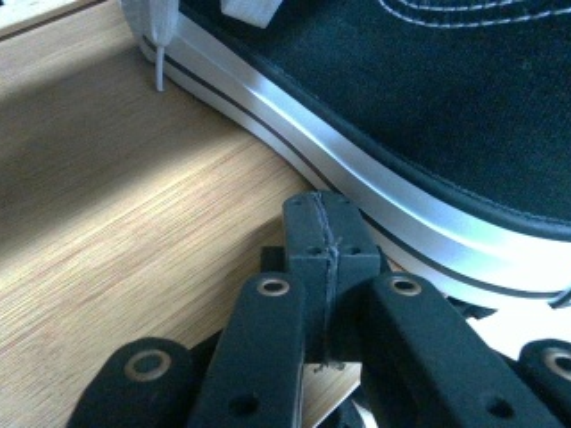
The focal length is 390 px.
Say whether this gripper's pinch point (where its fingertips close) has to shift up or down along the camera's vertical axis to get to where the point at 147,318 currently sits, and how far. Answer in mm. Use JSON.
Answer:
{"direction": "down", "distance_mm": 20}

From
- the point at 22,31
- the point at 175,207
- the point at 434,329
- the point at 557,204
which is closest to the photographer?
the point at 434,329

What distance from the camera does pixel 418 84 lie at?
0.099 metres

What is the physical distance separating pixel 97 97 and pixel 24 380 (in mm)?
105

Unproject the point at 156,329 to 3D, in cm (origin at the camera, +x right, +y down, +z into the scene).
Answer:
(-3.4, 3.0, 10.1)

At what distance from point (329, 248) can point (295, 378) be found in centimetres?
3.2

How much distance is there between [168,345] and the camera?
62mm

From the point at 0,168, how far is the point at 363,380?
0.136 metres

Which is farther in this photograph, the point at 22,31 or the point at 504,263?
the point at 22,31

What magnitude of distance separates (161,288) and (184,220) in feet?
0.074

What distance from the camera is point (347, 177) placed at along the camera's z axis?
10.0cm

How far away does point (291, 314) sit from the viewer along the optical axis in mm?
65

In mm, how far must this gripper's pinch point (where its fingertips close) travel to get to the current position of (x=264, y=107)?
46

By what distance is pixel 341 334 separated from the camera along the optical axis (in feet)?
0.269

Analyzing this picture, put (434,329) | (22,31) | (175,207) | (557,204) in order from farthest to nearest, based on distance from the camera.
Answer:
1. (22,31)
2. (175,207)
3. (557,204)
4. (434,329)

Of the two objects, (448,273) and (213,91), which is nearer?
(448,273)

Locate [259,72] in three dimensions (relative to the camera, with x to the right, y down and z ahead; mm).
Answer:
(-8, -44, 121)

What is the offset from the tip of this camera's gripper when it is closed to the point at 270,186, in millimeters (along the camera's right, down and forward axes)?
(-13, -17, 13)

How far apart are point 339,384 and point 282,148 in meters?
0.076

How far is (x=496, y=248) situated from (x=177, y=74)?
12.4 cm

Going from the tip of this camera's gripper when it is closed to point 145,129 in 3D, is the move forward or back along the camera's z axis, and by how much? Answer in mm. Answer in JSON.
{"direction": "forward", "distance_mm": 28}

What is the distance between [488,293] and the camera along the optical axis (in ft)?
0.305

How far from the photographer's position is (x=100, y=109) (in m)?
0.148

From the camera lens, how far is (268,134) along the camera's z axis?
13.2 centimetres

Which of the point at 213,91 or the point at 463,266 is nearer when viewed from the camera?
the point at 463,266

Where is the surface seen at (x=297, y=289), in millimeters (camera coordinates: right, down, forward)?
(2, 14, 70)

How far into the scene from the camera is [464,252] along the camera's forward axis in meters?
0.102
